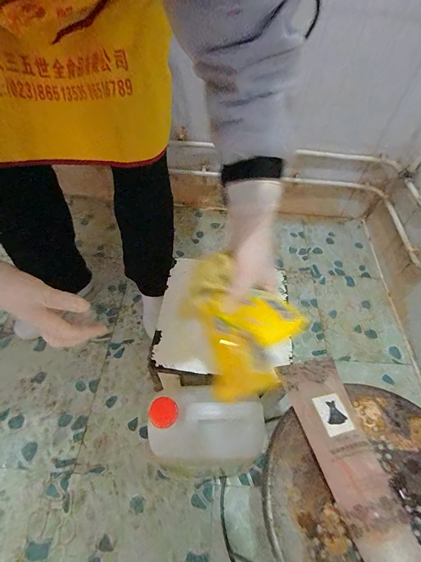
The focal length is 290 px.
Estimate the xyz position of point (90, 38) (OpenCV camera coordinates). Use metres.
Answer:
(-0.182, -0.367, 0.441)

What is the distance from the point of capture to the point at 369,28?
72.9 cm

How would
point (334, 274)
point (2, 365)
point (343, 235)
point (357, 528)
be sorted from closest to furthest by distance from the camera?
point (357, 528)
point (2, 365)
point (334, 274)
point (343, 235)

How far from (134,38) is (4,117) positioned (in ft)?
0.828

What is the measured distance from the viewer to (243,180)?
13.19 inches

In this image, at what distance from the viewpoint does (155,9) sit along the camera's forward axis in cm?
41.6

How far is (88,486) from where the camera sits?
614mm

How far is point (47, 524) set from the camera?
1.887 ft

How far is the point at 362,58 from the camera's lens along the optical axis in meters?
0.763

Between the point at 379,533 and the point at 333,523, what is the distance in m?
0.059

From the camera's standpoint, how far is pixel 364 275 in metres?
1.006

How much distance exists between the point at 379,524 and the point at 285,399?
45.0 cm

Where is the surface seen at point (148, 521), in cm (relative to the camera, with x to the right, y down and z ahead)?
(-12.5, 48.2, 58.6)

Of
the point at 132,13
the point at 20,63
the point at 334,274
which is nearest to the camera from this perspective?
the point at 132,13

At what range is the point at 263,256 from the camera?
1.165 feet

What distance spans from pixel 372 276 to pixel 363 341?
0.271 metres

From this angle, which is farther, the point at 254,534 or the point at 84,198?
the point at 84,198

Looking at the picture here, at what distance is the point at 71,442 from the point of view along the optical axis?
66.0 centimetres

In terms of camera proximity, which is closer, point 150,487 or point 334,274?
point 150,487

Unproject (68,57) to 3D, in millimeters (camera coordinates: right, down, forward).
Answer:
(-232, -366, 477)

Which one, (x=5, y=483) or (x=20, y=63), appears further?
(x=5, y=483)

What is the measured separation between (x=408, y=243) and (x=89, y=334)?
89.6 cm

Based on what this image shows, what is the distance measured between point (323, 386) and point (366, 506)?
12.7 centimetres
